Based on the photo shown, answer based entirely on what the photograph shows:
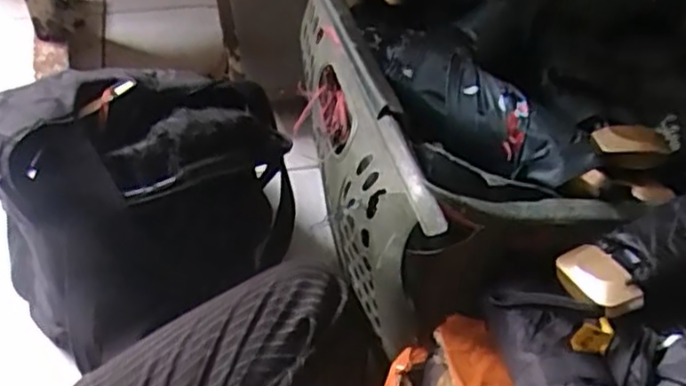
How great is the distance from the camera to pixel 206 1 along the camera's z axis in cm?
112.4

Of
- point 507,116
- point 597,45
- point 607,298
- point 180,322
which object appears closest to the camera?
point 607,298

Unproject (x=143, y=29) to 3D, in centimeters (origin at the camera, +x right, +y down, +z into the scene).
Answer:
(-31.6, -25.9, 109.4)

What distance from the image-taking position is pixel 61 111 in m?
0.60

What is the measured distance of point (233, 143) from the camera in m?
0.61

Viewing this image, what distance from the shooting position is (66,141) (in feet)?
1.95

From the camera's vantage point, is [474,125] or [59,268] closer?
[474,125]

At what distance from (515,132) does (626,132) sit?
96mm

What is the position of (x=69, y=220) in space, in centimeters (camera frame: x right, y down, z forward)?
(-23.5, 2.4, 59.0)

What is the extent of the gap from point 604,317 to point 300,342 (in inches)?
9.17

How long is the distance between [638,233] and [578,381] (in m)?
0.09

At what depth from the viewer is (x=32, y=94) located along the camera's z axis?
0.61 meters

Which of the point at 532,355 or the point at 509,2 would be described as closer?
the point at 532,355

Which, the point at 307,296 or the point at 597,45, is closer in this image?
the point at 307,296

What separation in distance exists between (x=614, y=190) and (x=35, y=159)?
0.43 metres

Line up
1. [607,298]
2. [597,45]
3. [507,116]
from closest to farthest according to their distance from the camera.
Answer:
[607,298], [507,116], [597,45]

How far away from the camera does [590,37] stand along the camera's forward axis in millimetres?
638

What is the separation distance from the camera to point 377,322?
1.836ft

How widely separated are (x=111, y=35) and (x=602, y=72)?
749 millimetres

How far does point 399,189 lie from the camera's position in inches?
17.52

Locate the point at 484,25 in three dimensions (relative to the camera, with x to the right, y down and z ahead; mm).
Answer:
(123, -146, 619)

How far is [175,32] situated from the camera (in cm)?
110.1

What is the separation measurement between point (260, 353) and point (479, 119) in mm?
236
